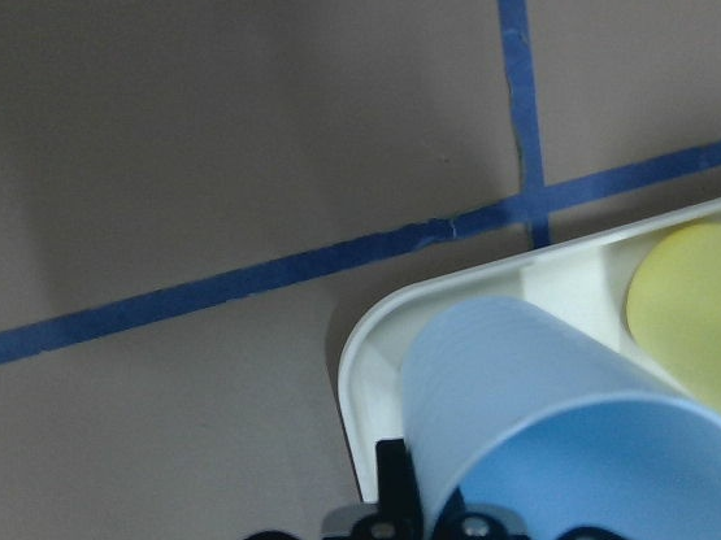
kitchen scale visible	0
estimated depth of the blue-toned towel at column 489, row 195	not in this picture
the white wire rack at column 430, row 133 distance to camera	white wire rack not visible
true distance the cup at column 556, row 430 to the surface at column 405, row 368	5 cm
